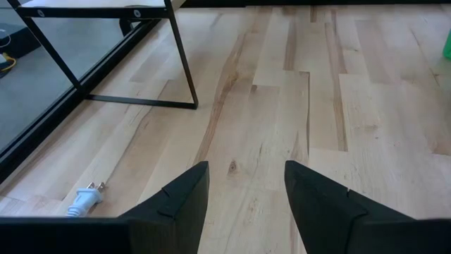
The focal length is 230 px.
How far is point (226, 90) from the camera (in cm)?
35.7
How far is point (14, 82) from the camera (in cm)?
182.4
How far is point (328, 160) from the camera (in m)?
0.257
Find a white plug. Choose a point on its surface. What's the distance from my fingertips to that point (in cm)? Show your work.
Where the fingertips would meet: pixel (248, 169), depth: about 11.0 cm
White plug: pixel (85, 200), depth: about 23.1 cm
Ahead = object depth - fingertip depth = 23.1 - 11.0 = 12.1 cm
Right of the fingertips: about -15.5 cm
Down from the fingertips: about 5.3 cm
Total distance = sqrt(ahead^2 + right^2 + down^2) = sqrt(12.1^2 + (-15.5)^2 + 5.3^2) = 20.4 cm
